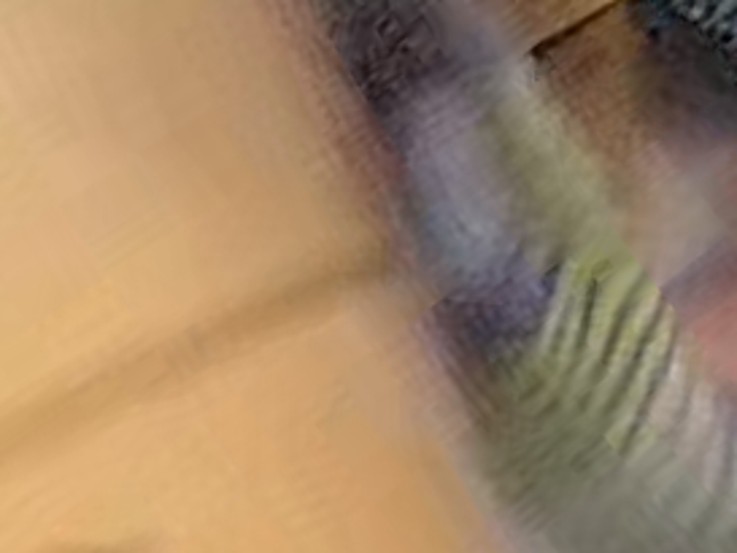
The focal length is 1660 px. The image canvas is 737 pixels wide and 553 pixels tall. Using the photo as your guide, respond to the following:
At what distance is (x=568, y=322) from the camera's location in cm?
31.1

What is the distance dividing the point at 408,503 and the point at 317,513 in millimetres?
13

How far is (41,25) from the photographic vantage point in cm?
32.8

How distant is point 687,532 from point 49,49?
160 millimetres

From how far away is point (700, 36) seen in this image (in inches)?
42.89

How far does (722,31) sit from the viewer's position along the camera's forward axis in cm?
107.2

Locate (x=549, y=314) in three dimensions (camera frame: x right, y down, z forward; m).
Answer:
(0.034, 0.007, 0.308)

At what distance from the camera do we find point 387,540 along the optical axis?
8.03 inches

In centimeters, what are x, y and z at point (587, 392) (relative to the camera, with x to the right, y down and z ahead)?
(4.2, 2.2, 31.6)

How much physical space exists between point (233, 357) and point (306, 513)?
0.087 feet

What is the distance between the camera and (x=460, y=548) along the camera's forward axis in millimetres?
200

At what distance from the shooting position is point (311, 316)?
8.81 inches

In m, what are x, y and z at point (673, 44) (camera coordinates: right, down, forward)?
(0.206, -0.158, 1.115)

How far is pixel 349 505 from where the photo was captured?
0.209 m

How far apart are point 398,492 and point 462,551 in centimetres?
1.2

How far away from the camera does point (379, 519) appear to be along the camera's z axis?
206 mm

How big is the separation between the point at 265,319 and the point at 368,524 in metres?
0.035
